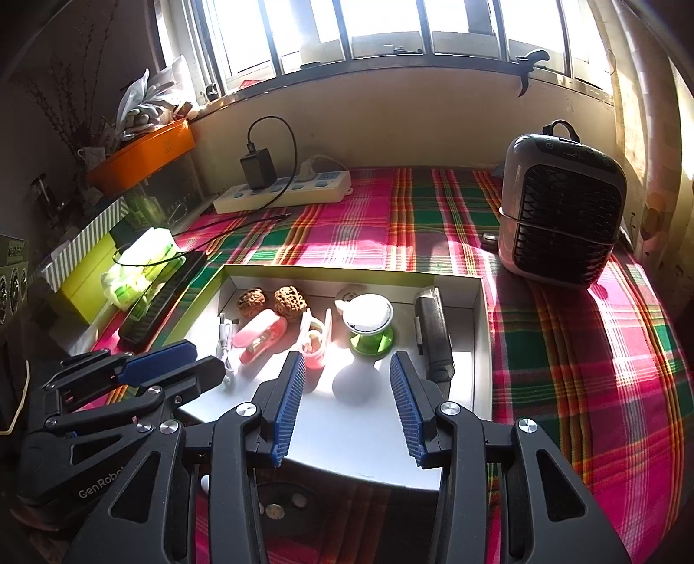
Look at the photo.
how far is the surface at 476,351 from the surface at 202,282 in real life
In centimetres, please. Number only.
30.5

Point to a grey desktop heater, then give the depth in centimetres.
564,221, 15.3 centimetres

